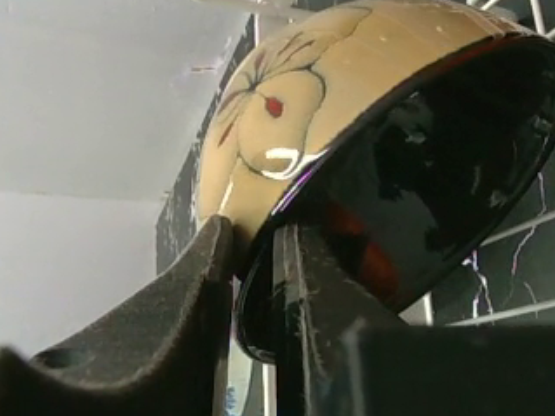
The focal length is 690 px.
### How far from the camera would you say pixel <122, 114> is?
Measured from the camera, pixel <122, 114> is 87.3 centimeters away.

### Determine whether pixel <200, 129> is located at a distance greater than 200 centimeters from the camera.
no

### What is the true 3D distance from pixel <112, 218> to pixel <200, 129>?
The 3D distance between pixel <112, 218> and pixel <200, 129> comes to 28.7 centimeters.

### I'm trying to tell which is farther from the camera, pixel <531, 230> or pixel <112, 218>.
As for pixel <531, 230> and pixel <112, 218>, the farther away is pixel <112, 218>.

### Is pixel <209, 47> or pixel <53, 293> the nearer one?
Between pixel <209, 47> and pixel <53, 293>, the one closer to the camera is pixel <209, 47>.

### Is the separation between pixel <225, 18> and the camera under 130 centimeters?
yes

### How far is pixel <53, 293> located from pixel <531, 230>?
A straight line from pixel <53, 293> to pixel <531, 230> would be 86.7 centimeters long.

